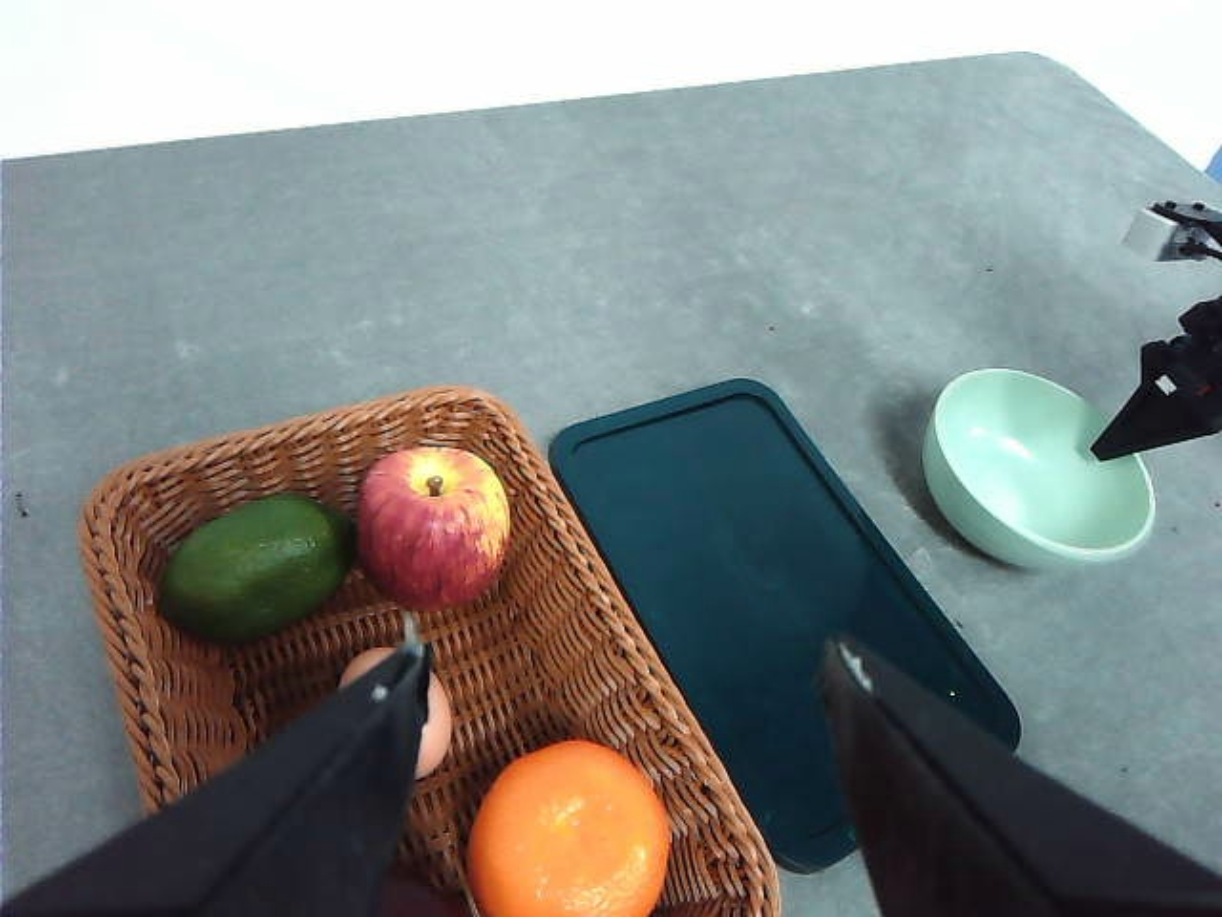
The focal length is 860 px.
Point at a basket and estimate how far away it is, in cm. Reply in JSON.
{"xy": [548, 660], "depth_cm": 41.9}
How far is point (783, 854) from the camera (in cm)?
39.9
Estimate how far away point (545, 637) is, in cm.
42.2
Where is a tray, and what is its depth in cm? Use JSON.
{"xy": [736, 543], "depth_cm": 50.3}
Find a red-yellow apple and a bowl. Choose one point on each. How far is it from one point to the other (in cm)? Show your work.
Red-yellow apple: pixel (434, 507), depth ≈ 38.4 cm
Bowl: pixel (1016, 478), depth ≈ 58.0 cm
Difference across the image ≈ 34.3 cm
Depth difference = 58.0 - 38.4 = 19.6 cm
Total distance = √(difference across the image² + depth difference²) = √(34.3² + 19.6²) = 39.5 cm
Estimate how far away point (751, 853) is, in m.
0.338
